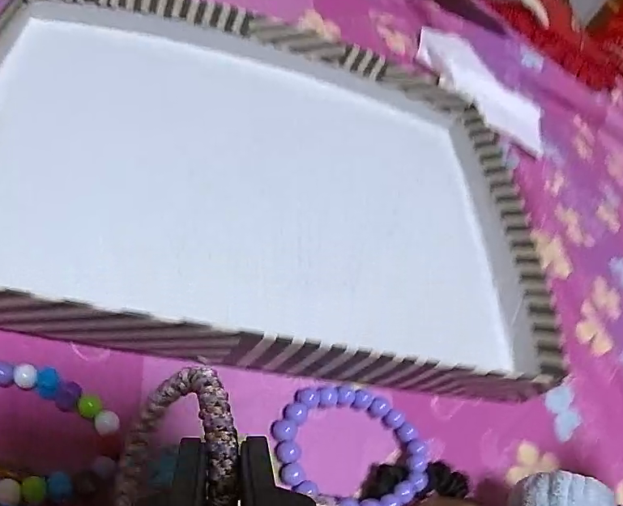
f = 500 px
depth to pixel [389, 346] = 9.6 inches
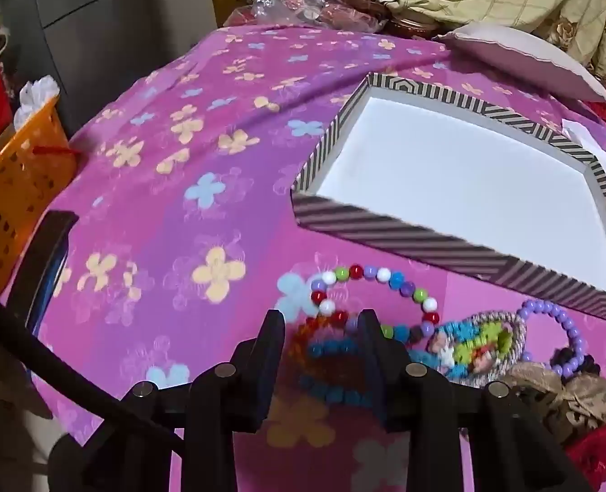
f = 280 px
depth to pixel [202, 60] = 18.4 inches
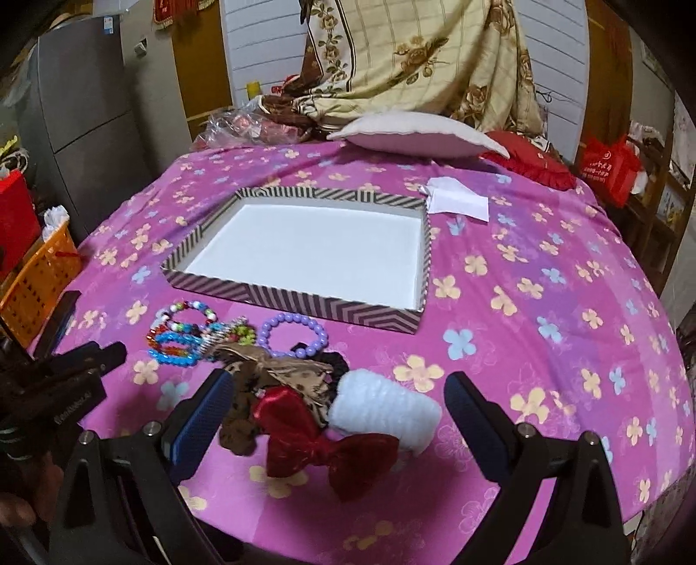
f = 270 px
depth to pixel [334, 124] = 32.5 inches
